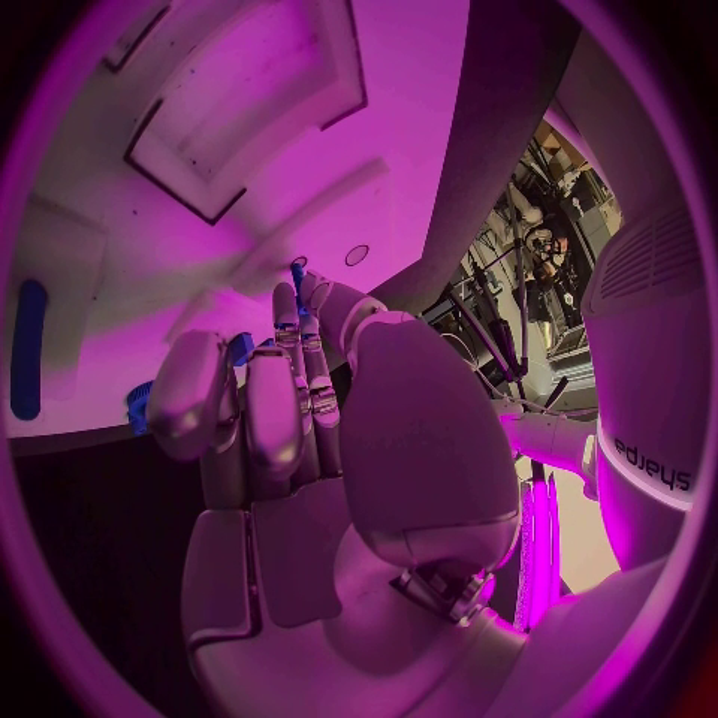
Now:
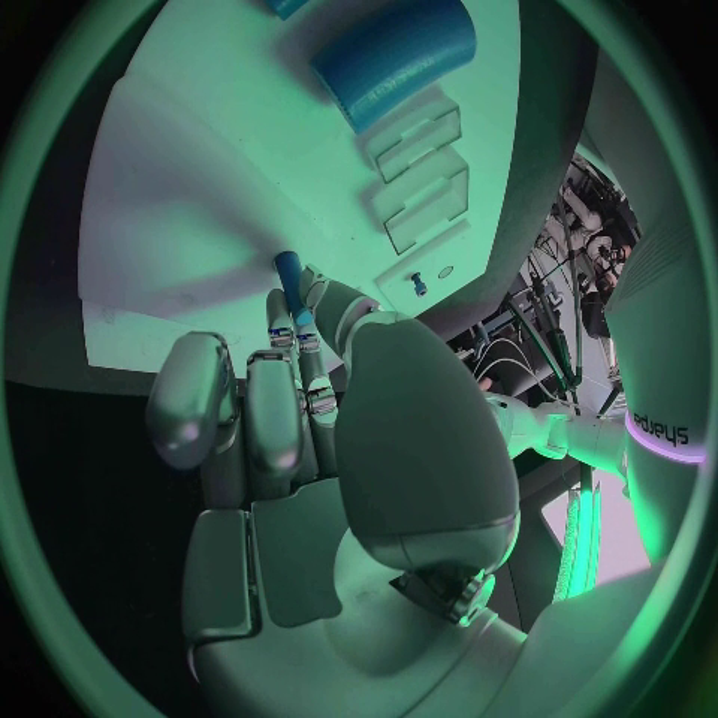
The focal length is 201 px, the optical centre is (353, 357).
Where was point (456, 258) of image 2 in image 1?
[375, 232]
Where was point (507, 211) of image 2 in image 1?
[456, 166]
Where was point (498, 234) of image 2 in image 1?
[442, 202]
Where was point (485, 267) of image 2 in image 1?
[422, 249]
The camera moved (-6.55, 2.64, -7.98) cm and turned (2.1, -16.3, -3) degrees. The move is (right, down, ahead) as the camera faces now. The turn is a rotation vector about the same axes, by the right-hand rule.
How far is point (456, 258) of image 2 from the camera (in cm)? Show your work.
Same point in image 1: (375, 232)
Lens distortion: too large to triangulate
Depth by eye: about 22.0 cm
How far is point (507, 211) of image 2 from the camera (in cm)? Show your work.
Same point in image 1: (456, 166)
Lens distortion: too large to triangulate
Depth by eye: about 17.9 cm
